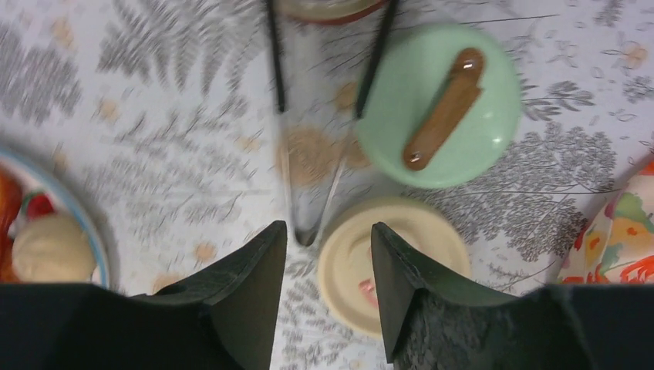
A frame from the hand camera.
* **approach-axis distance from the fingertips to the food located at (x=51, y=253) (centimetres):** 3.4
* **the plate located at (x=37, y=180) forward offset from the gripper tips along the gripper's axis (centimetres):** 8.8
* **the plate located at (x=37, y=180) left/right of gripper:** left
* **the food located at (x=51, y=253) horizontal side vs hand:** left
